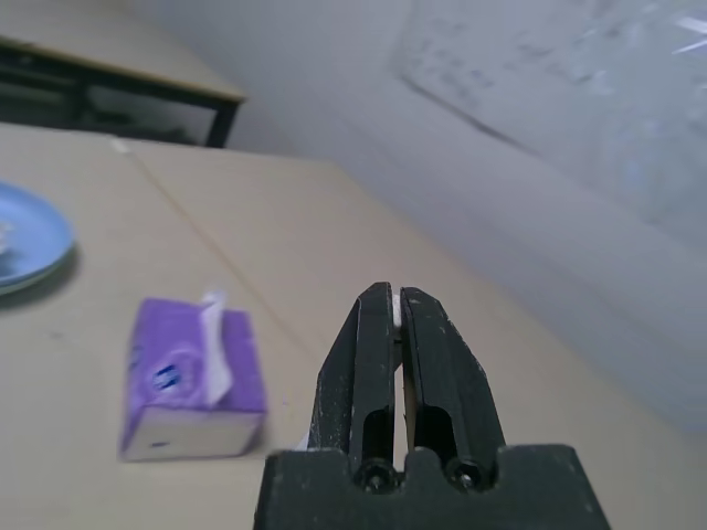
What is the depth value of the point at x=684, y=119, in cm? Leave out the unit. 107.7
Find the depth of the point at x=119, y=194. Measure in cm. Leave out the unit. 61.3
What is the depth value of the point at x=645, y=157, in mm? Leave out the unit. 1135
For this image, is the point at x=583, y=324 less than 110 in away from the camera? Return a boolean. true
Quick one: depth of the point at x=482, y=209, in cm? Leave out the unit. 143.9
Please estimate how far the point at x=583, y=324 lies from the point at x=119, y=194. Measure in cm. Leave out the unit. 127.0
